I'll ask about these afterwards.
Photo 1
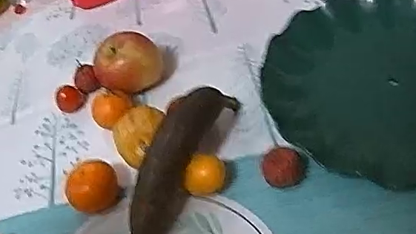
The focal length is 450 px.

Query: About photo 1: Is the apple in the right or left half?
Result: Left
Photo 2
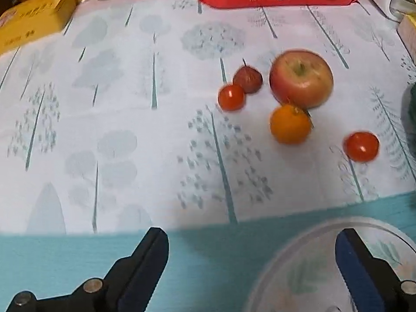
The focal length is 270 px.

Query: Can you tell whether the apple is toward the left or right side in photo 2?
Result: Right
